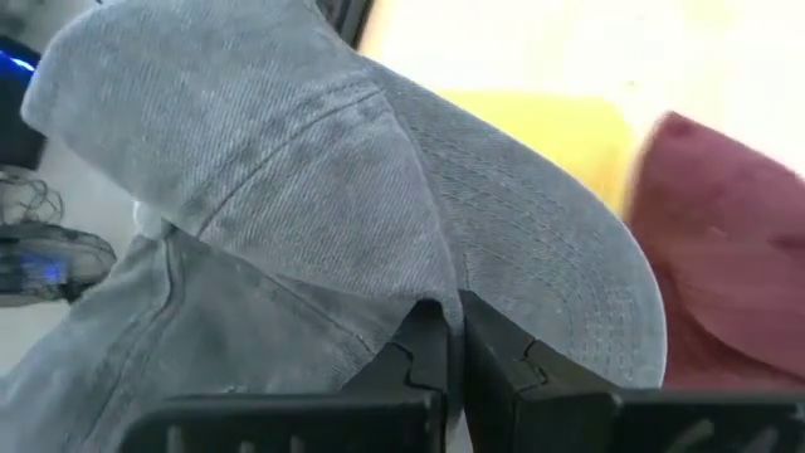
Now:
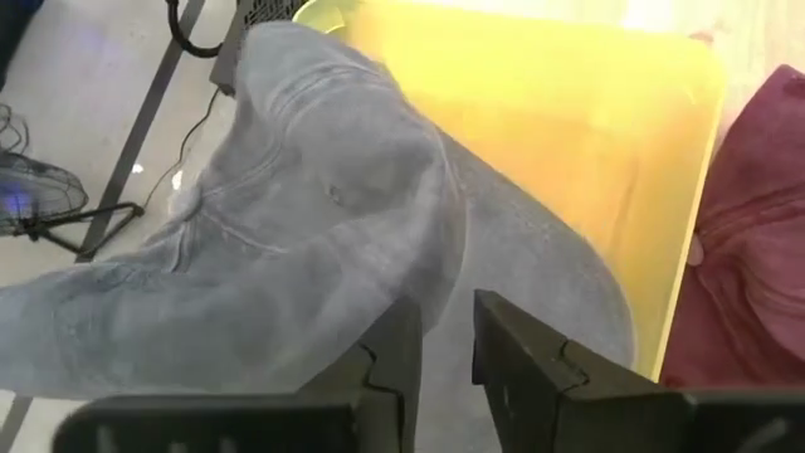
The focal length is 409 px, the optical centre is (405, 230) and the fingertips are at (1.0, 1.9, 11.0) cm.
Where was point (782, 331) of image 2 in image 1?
[707, 321]
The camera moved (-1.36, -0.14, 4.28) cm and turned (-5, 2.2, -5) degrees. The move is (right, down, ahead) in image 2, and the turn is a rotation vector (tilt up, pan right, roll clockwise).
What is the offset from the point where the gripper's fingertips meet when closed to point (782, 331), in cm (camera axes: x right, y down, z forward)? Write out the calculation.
Same point in image 1: (707, 321)
Lens distortion: small
With the camera's turn undone = (707, 321) rotated by (5, -2.2, 5) degrees = (671, 306)
Disparity in x = 671 - 782 = -111 px
Pixels from centre = 671 - 405 = 266 px
Depth = (focal length · move right - pixels from centre · move ahead) / disparity = (409 · (-1.36) - 266 · 4.28) / (-111) = (-556.24 - 1138.48) / (-111) = -1694.72 / (-111) = 15.3 cm
Right of the camera ≈ 14.3 cm
Down from the camera ≈ 3.8 cm
Offset = (right, down, depth) - fingertips = (14.3, 3.8, 15.3) - (1.0, 1.9, 11.0) = (13.3, 1.9, 4.3) cm
Is that point where the fingertips would close? no
